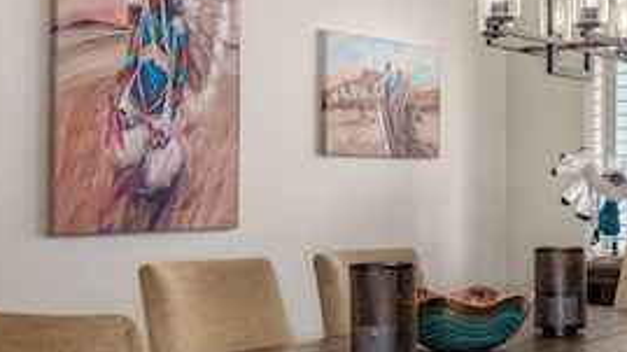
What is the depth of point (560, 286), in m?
3.098
